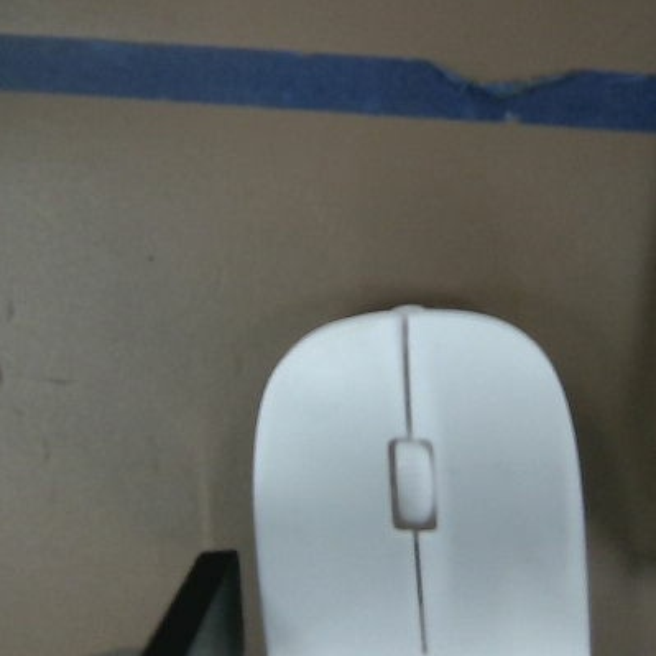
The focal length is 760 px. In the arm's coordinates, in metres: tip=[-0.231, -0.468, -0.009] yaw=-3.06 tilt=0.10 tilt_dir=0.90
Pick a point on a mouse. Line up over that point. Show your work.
Mouse: at (420, 541)
Going straight down, the gripper lands at: (469, 568)
Error right in the picture ≈ -0.008 m
Error up in the picture ≈ 0.020 m
Picture right, in the arm's axes = (cos(yaw), sin(yaw)) = (cos(-3.06), sin(-3.06)) = (-0.997, -0.082)
Picture up, in the arm's axes = (-sin(yaw), cos(yaw)) = (0.082, -0.997)
Move = error right * picture right + error up * picture up = -0.008 * (-0.997, -0.082) + 0.020 * (0.082, -0.997) = (0.010, -0.019) m
Target = tip + move = (-0.231, -0.468) + (0.010, -0.019) = (-0.221, -0.487) m
Length of the move = sqrt(0.010^2 + (-0.019)^2) = 0.021 m
Lined up to begin with (within 0.02 m)? 0.021 >= 0.02, so no
